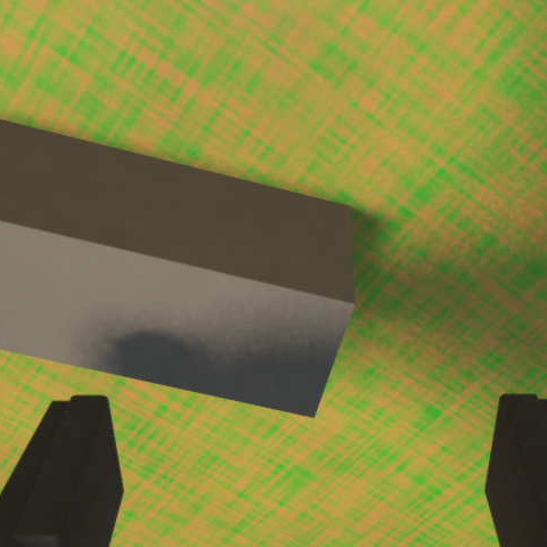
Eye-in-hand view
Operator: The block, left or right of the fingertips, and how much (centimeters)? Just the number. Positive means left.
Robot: 3.4
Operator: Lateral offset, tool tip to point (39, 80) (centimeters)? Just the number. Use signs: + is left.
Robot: 5.7
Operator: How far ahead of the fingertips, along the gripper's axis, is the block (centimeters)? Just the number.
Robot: 2.1
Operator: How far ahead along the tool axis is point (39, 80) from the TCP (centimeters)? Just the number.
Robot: 6.2
